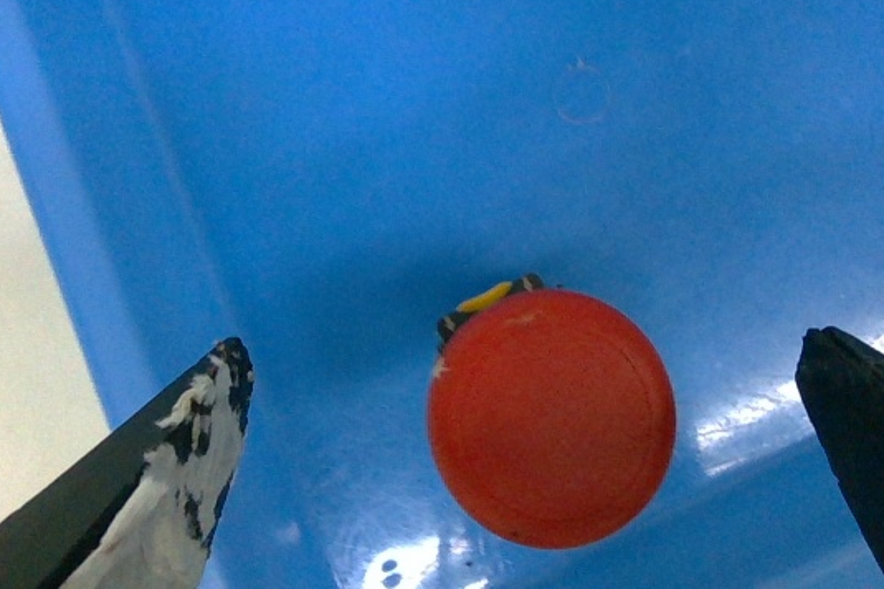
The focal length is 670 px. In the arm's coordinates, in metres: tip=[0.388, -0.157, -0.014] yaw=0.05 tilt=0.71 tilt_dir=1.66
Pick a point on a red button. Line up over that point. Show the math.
Red button: at (552, 419)
Spot straight below the gripper: (529, 355)
Offset right in the image ≈ 0.004 m
Offset up in the image ≈ -0.009 m
Image right, in the arm's axes = (cos(yaw), sin(yaw)) = (cos(0.05), sin(0.05)) = (0.999, 0.050)
Image up, in the arm's axes = (-sin(yaw), cos(yaw)) = (-0.050, 0.999)
Move = offset right × image right + offset up × image up = 0.004 × (0.999, 0.050) + (-0.009) × (-0.050, 0.999) = (0.004, -0.009) m
Target = tip + move = (0.388, -0.157) + (0.004, -0.009) = (0.392, -0.166) m
Distance to move = √(0.004² + (-0.009)²) = 0.010 m
Lined up to begin with (within 0.02 m)? 0.010 < 0.02, so yes
